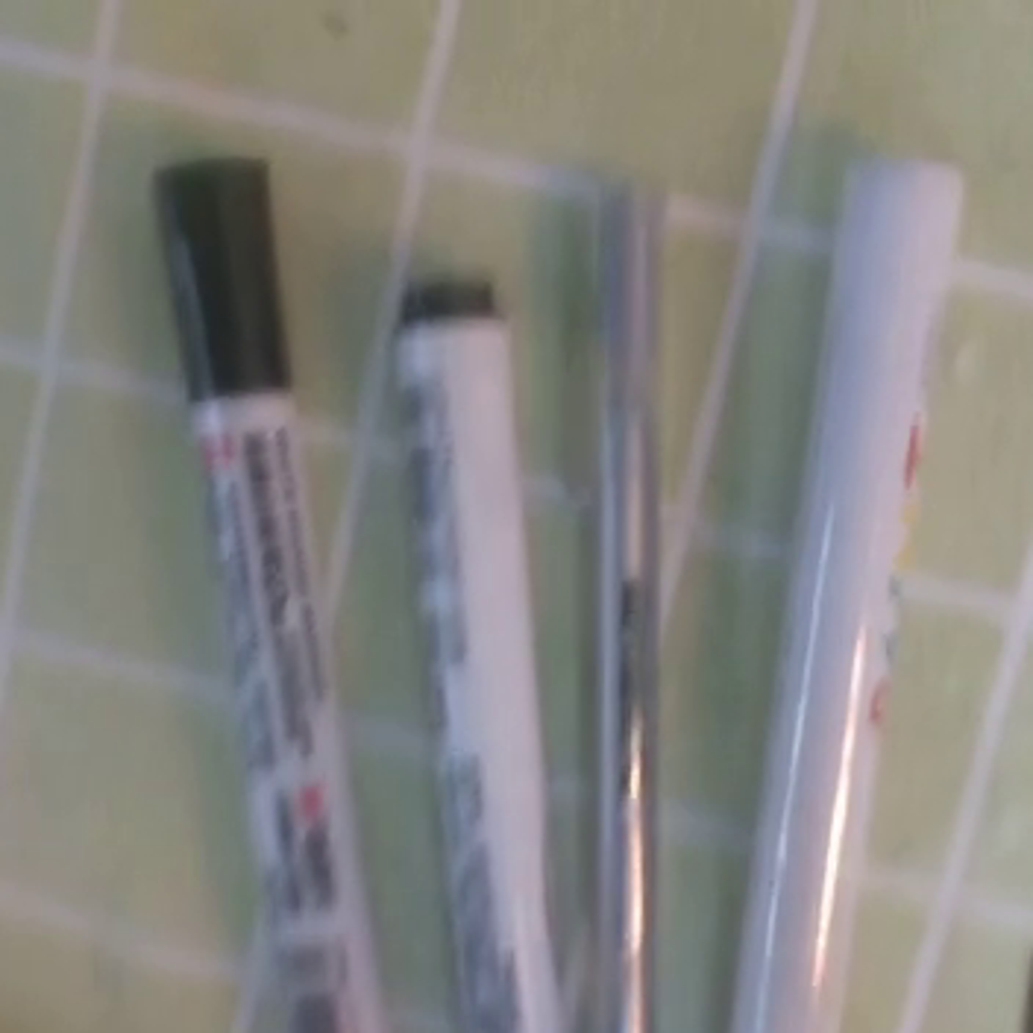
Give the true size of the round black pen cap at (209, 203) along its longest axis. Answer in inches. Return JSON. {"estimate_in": 1.2}
